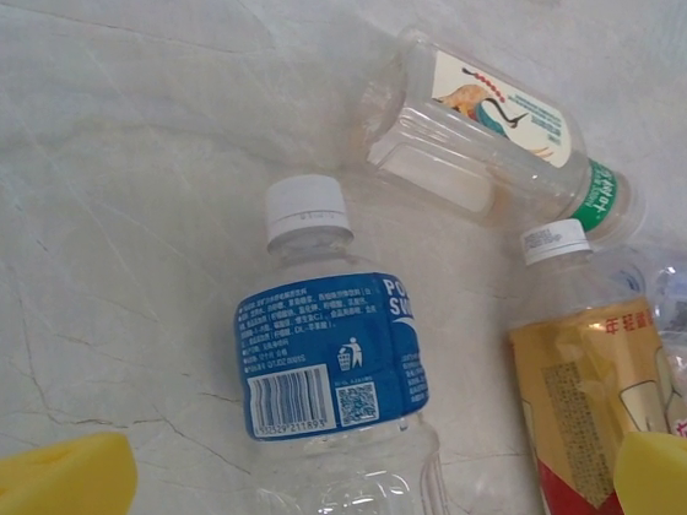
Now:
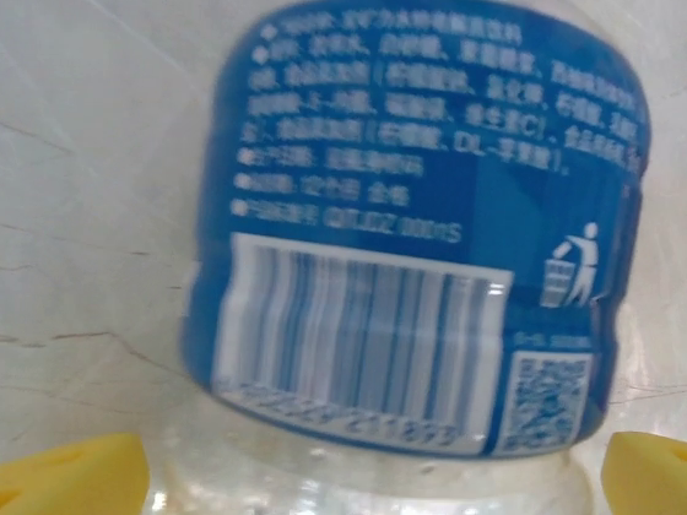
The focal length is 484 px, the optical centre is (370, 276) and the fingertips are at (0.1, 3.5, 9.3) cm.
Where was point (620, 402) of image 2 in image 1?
[451, 462]
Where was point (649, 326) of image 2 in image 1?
[462, 417]
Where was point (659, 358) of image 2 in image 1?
[471, 436]
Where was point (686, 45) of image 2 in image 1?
[461, 267]
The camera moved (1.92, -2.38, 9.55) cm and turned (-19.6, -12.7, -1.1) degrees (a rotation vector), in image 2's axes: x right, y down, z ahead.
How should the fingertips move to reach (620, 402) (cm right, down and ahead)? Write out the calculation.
Same point in image 1: (451, 462)
Lens distortion: small
Without the rotation = (451, 462) rotated by (19.6, 12.7, 1.1) degrees = (556, 296)
Parallax in y = 296 − 402 = -106 px
Pixels from centre = 296 − 276 = 20 px
Depth = (focal length × move down − pixels from centre × move ahead) / parallax = (484 × (-2.38) − 20 × 9.55) / (-106) = (-1151.92 − 191) / (-106) = -1342.92 / (-106) = 12.7 cm
Right of the camera = (x − centre x) × depth / focal length = (620 − 370) × 12.7 / 484 = 6.6 cm
Down from the camera = (y − centre y) × depth / focal length = (402 − 276) × 12.7 / 484 = 3.3 cm
From the fingertips = (right, down, depth) − fingertips = (6.6, 3.3, 12.7) − (0.1, 3.5, 9.3) = (6.5, -0.2, 3.4) cm
Is that point where the fingertips would close? no
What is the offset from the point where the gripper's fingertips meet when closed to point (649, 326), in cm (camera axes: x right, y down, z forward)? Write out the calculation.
Same point in image 1: (462, 417)
Lens distortion: small
Without the rotation = (462, 417) rotated by (19.6, 12.7, 1.1) degrees = (573, 253)
Parallax in x = 573 − 649 = -76 px
Pixels from centre = 573 − 370 = 203 px
Depth = (focal length × move right − pixels from centre × move ahead) / parallax = (484 × 1.92 − 203 × 9.55) / (-76) = (929.28 − 1938.65) / (-76) = -1009.37 / (-76) = 13.3 cm
Right of the camera = (x − centre x) × depth / focal length = (649 − 370) × 13.3 / 484 = 7.7 cm
Down from the camera = (y − centre y) × depth / focal length = (326 − 276) × 13.3 / 484 = 1.4 cm
From the fingertips = (right, down, depth) − fingertips = (7.7, 1.4, 13.3) − (0.1, 3.5, 9.3) = (7.6, -2.1, 4.0) cm
Is that point where the fingertips would close? no
